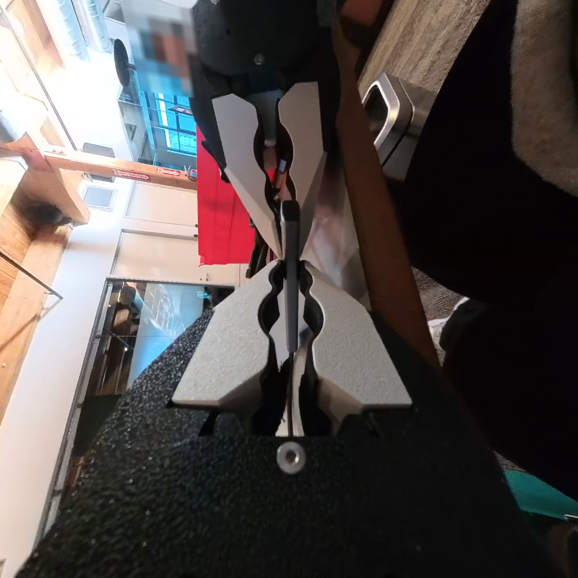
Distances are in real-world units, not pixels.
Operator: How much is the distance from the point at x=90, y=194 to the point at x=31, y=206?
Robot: 91.8 centimetres
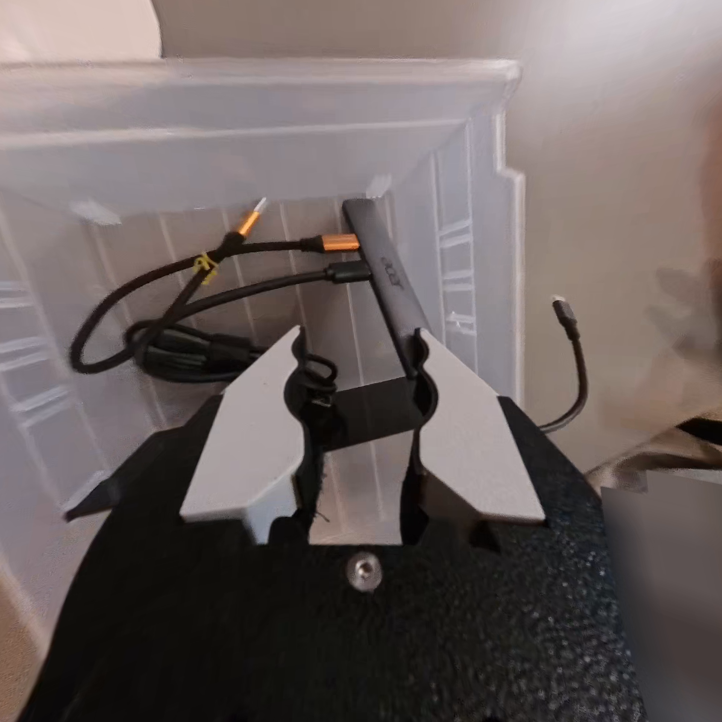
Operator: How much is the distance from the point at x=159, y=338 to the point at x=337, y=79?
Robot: 16.2 centimetres
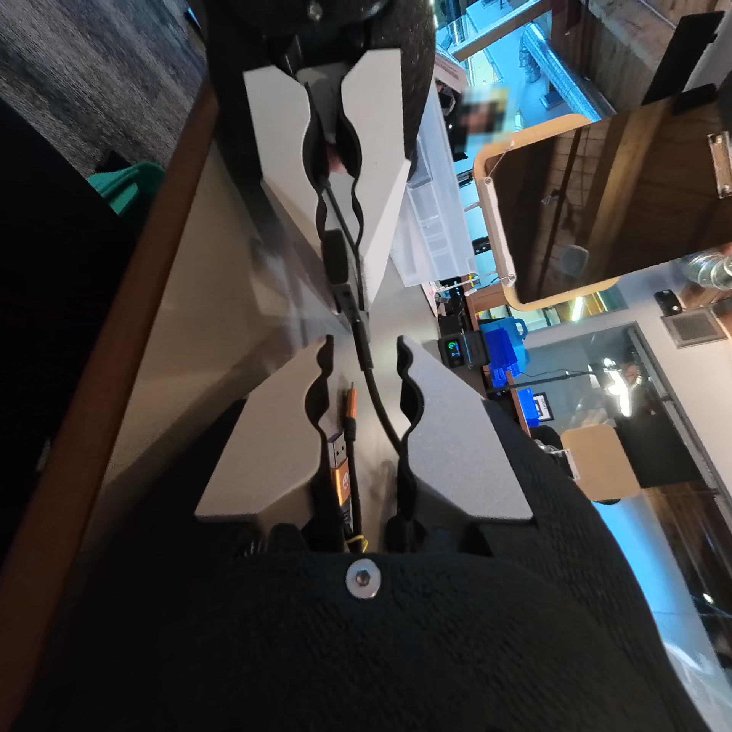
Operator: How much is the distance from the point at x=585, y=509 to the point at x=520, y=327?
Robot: 263.2 centimetres
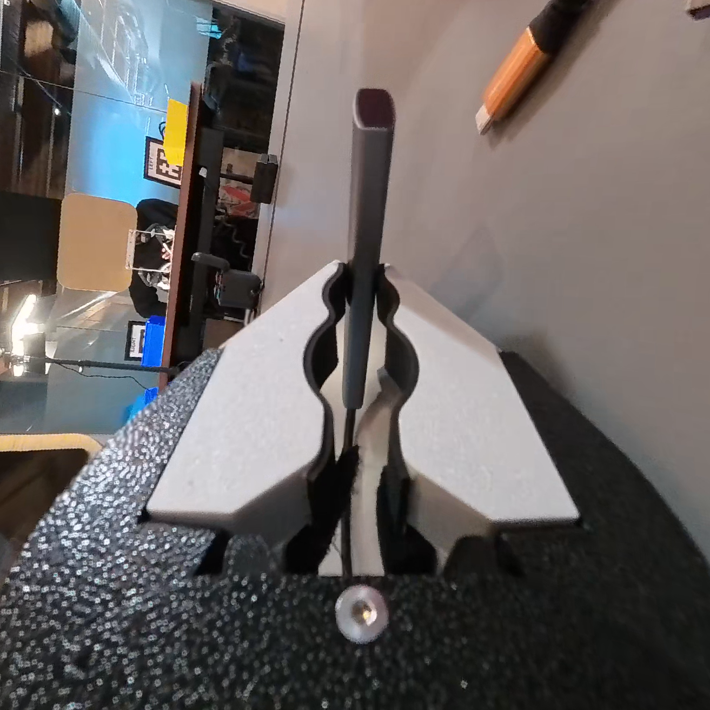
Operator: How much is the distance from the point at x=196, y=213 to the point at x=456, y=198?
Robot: 180.2 centimetres
